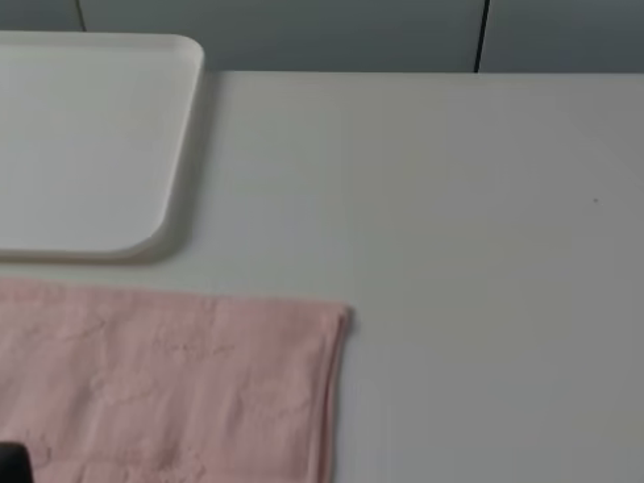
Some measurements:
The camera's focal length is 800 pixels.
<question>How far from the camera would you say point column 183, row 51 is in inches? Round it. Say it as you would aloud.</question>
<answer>twenty-seven inches</answer>
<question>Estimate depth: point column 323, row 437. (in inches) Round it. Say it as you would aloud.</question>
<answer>seventeen inches</answer>
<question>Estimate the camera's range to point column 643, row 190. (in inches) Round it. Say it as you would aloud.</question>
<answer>twenty-three inches</answer>
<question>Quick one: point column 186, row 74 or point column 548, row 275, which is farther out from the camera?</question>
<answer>point column 186, row 74</answer>
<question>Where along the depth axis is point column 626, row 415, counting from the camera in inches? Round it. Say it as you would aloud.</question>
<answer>eighteen inches</answer>
